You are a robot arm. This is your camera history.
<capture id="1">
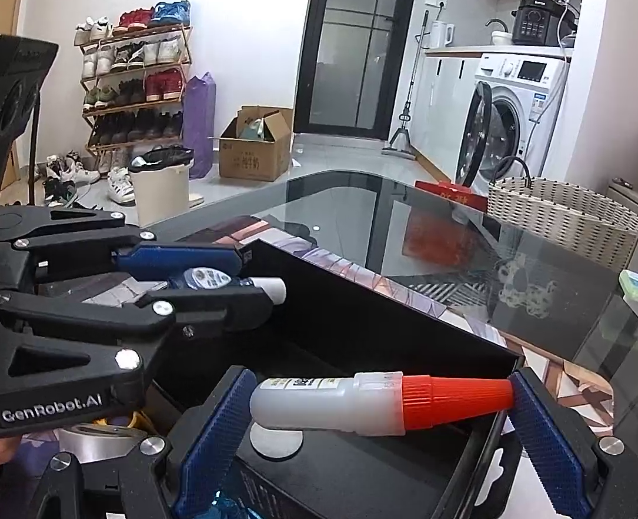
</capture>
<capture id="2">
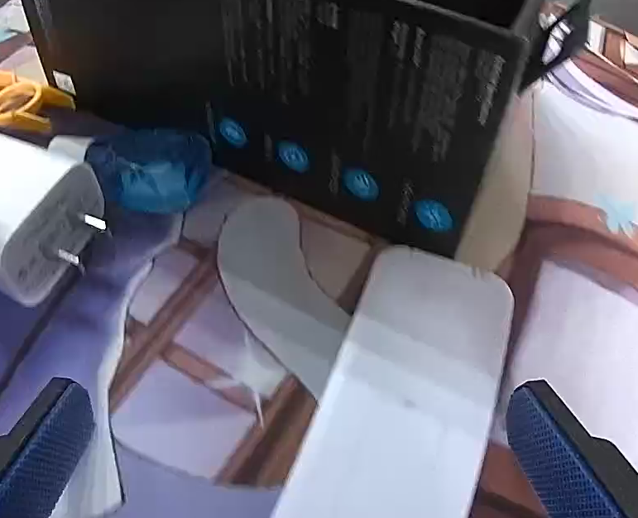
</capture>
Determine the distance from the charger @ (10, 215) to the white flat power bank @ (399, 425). 11.0 cm
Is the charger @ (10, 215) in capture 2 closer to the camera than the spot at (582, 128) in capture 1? yes
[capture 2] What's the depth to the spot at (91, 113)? 17.8 cm
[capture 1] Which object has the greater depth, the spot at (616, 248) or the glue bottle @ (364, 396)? the spot at (616, 248)
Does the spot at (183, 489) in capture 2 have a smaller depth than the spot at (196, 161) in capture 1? yes
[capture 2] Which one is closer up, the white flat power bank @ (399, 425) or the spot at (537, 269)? the white flat power bank @ (399, 425)
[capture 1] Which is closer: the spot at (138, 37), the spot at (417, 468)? the spot at (417, 468)
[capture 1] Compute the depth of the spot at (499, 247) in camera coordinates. 42.1 cm
